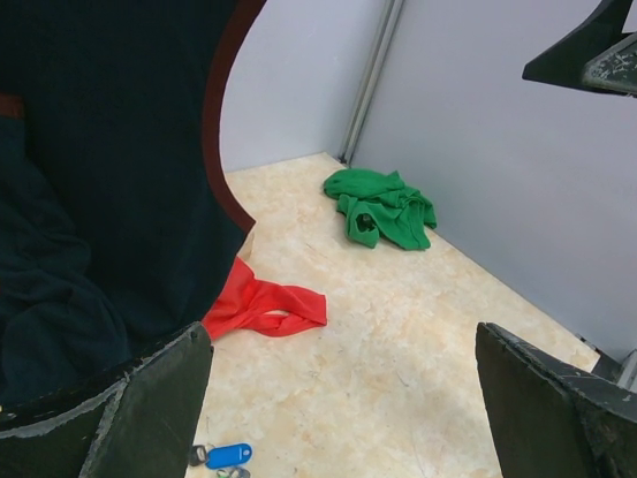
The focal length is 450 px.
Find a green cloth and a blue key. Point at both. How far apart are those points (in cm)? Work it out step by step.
Green cloth: pixel (379, 206), depth: about 84.3 cm
Blue key: pixel (232, 455), depth: about 45.8 cm
Gap across the image: about 36.3 cm
Depth gap = 84.3 - 45.8 = 38.5 cm
Straight-line distance = sqrt(gap across the image^2 + depth gap^2) = sqrt(36.3^2 + 38.5^2) = 52.9 cm
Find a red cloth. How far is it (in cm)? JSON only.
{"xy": [247, 302], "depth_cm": 60.2}
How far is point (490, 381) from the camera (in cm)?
13.4
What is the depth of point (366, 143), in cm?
105.0
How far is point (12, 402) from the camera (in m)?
0.39
